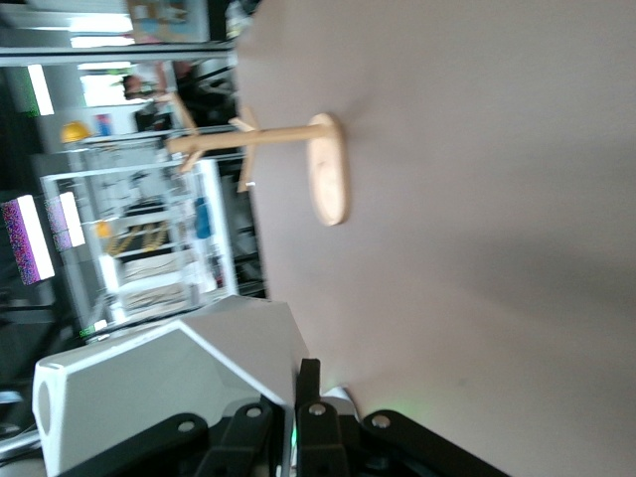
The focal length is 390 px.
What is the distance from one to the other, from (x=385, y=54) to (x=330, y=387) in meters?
0.852

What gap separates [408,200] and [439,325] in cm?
18.3

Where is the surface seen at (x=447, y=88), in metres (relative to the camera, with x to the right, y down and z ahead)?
(0.146, -0.174, 0.440)

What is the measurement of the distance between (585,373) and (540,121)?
0.230 meters

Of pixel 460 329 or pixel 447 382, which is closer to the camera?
pixel 460 329

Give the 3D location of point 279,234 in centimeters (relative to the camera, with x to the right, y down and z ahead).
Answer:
(-13.1, -1.9, 123.5)

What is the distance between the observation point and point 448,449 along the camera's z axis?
97 mm

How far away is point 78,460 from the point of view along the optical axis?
0.493 ft

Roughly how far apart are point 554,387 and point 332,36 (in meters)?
0.616

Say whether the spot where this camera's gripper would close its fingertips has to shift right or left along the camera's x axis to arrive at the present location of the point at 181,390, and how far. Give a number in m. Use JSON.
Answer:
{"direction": "left", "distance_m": 0.052}

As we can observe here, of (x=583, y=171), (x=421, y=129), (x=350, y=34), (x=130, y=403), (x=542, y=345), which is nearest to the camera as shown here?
(x=130, y=403)

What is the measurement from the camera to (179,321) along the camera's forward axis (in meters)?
0.164

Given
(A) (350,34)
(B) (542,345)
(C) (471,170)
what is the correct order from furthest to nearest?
1. (A) (350,34)
2. (C) (471,170)
3. (B) (542,345)

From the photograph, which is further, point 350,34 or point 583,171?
point 350,34

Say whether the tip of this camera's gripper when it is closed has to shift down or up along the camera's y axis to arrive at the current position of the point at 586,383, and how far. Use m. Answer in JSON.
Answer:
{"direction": "down", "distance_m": 0.069}

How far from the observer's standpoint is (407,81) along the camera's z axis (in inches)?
19.79

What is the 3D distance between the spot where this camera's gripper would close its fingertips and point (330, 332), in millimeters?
825

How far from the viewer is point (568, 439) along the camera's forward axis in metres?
0.373

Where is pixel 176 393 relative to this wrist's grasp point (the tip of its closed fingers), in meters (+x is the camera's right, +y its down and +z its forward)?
(-0.054, 0.009, 0.007)

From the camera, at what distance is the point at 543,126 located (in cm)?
34.0

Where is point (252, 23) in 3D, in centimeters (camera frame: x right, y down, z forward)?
(-19.0, -60.8, 107.1)

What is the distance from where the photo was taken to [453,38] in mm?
416

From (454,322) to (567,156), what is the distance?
0.860 ft

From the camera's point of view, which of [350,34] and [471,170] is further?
[350,34]

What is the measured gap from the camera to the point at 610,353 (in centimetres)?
31.9

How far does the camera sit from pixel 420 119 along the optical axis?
1.621 ft

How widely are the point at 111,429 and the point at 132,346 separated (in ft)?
0.114
